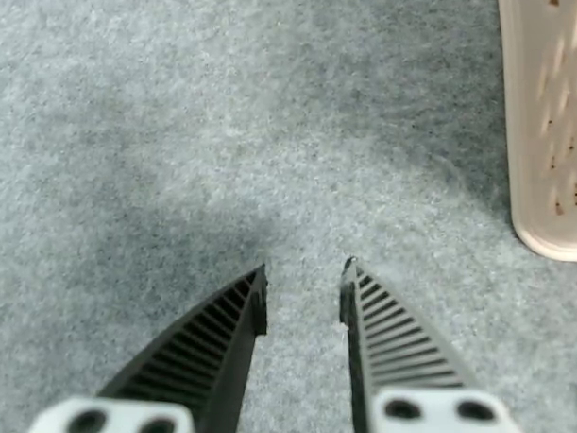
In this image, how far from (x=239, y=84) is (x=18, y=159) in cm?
12.9

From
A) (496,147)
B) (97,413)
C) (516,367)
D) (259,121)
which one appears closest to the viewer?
(97,413)

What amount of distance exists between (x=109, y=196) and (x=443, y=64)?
0.570 feet

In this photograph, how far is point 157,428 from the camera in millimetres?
72

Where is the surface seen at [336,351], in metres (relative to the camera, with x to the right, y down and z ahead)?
(0.020, 0.056, 0.178)

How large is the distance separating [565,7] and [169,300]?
7.33 inches

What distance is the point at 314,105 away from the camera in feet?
0.673

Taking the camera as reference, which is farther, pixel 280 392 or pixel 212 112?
pixel 212 112

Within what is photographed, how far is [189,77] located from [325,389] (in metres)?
0.165

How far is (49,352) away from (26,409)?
0.091 ft

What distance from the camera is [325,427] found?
17.2 centimetres

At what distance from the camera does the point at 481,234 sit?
6.97 inches

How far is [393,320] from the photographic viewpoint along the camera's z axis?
10.0 cm

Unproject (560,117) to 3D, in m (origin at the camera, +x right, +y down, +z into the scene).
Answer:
(0.087, -0.032, 0.137)

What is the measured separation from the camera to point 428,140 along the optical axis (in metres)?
0.190

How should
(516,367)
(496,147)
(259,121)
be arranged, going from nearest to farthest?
(516,367), (496,147), (259,121)

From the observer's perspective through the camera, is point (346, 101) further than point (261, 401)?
Yes

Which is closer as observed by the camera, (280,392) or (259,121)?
(280,392)

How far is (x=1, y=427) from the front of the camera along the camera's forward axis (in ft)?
0.657

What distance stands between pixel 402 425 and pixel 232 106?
17.5cm

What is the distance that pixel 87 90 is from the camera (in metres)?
0.235

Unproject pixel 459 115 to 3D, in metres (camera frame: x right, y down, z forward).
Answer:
(0.076, -0.045, 0.190)

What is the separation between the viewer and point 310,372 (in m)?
0.178
